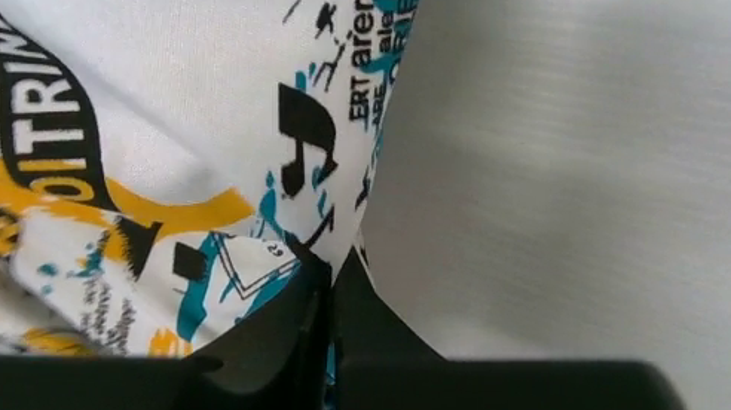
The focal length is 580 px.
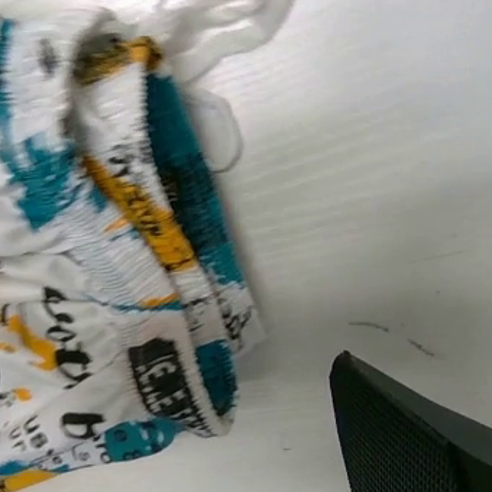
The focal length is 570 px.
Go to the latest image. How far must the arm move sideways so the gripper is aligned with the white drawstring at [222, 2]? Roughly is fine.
right 2cm
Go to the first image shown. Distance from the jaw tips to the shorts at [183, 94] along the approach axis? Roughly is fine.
2cm
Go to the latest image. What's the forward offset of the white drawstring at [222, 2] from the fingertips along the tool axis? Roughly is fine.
12cm
